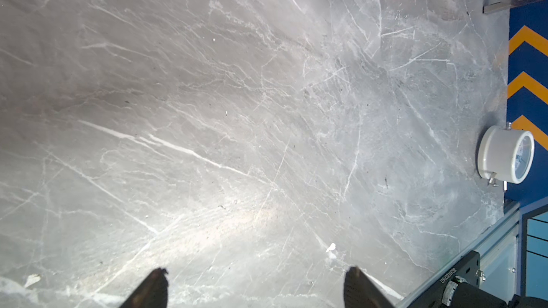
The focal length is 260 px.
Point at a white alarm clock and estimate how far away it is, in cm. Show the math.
Location: (507, 154)
Endpoints: (501, 181), (509, 129)
Span in pixels = √((509 − 501)² + (181 − 129)²) = 53 px
Physical span ≈ 8.0 cm
Distance from the camera = focal length × physical span ÷ span in pixels = 260 × 8.0 ÷ 53 = 39.2 cm
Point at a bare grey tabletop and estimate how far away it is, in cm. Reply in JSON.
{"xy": [177, 109], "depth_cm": 18.4}
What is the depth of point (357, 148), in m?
0.28
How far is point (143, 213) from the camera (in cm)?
17.8
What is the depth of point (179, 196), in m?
0.19
